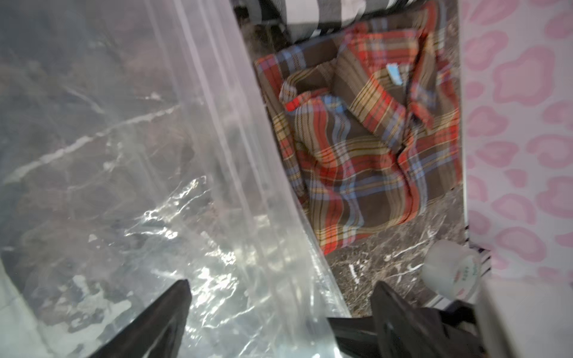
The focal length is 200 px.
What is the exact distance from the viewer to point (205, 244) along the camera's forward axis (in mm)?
215

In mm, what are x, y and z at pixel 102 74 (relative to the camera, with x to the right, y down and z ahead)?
(-148, -80, 165)

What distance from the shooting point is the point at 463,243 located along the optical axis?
43.2 centimetres

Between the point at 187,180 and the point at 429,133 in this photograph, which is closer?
the point at 187,180

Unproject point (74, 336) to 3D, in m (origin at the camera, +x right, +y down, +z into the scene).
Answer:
(-0.187, 0.134, 0.180)

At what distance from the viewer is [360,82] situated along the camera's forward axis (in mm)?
221

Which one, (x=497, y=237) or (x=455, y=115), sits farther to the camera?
(x=497, y=237)

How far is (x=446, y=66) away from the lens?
0.968 ft

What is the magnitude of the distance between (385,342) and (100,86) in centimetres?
25.1

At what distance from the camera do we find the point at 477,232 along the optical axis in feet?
1.590

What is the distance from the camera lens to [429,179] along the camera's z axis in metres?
0.306

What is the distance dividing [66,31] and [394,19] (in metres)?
0.332

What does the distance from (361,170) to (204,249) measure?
20.1 cm

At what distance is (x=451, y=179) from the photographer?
1.066 feet

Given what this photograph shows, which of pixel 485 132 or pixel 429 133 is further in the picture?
pixel 485 132

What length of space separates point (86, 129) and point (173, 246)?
0.121 meters

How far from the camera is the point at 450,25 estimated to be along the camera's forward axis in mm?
331
